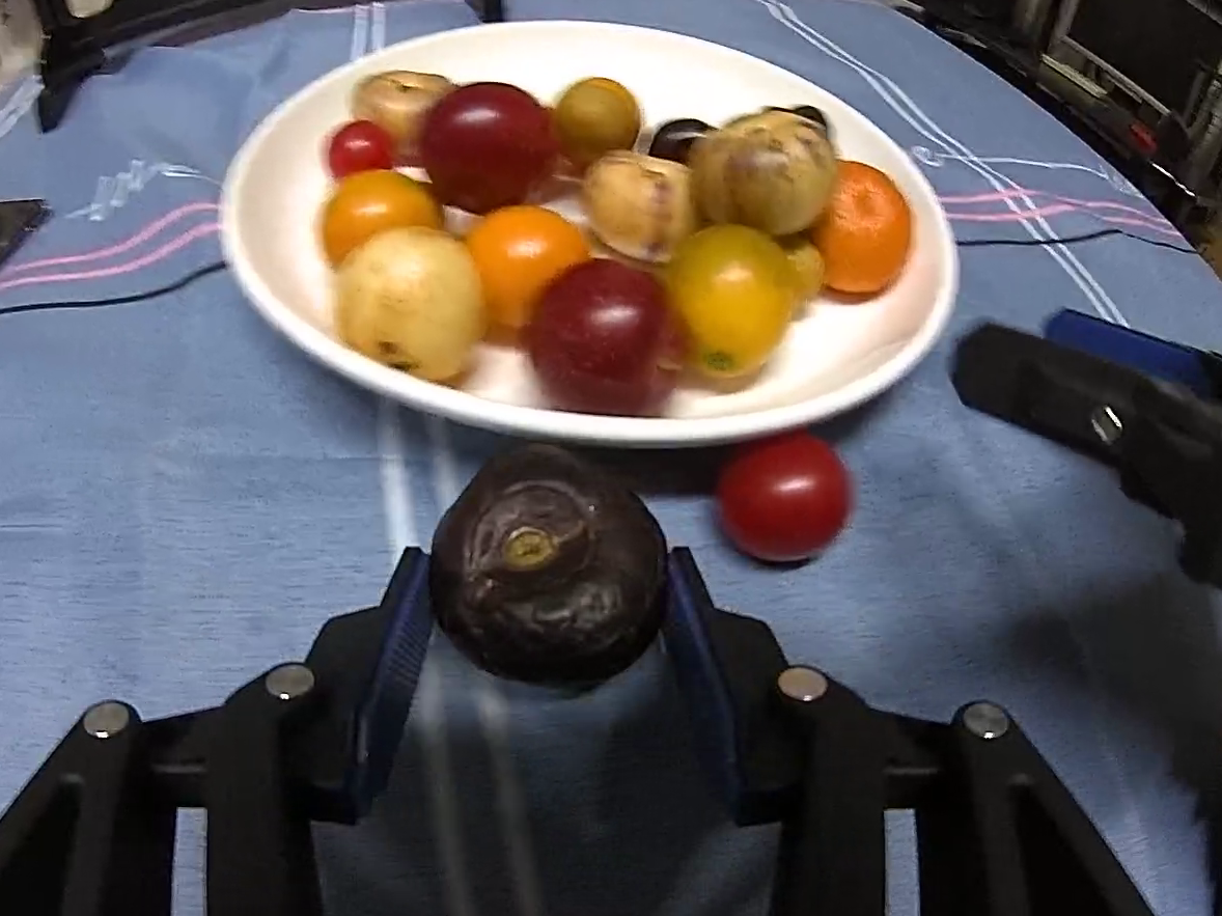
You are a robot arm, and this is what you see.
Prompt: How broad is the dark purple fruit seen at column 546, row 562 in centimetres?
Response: 4.4 cm or so.

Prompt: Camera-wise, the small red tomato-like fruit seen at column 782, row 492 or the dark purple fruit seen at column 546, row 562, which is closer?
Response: That's the dark purple fruit.

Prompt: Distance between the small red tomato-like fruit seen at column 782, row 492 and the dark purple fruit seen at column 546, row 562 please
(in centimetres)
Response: The distance is about 5.7 cm.

